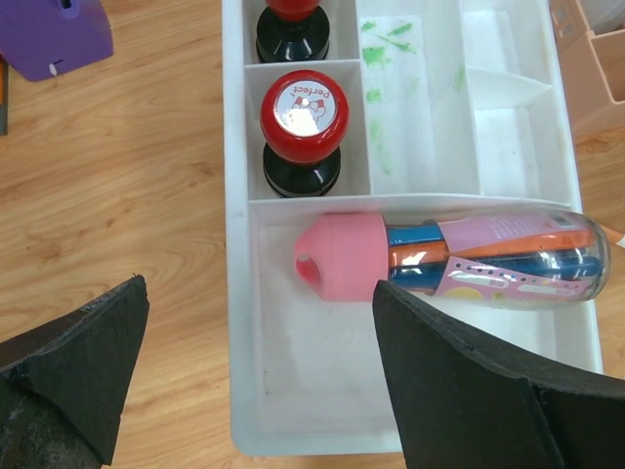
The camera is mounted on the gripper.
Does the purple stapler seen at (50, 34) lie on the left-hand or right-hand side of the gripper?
Left.

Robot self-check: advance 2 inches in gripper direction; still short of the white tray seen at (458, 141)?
Yes.

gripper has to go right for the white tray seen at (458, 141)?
Yes.

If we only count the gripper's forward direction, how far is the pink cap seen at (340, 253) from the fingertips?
3.1 centimetres.

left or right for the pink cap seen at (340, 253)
Right.

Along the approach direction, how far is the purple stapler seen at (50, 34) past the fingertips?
34.3 centimetres.

